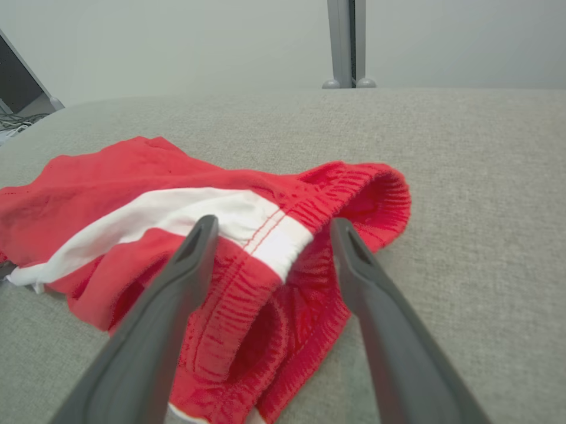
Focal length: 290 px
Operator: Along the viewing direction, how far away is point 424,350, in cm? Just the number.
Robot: 6.1
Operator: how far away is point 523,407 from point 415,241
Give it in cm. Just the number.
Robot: 8.3
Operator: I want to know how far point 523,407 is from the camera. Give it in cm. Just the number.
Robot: 10.8
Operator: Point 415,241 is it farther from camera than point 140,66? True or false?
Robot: false
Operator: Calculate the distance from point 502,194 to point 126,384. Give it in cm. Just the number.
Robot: 20.5
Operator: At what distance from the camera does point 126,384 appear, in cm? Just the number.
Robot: 5.4
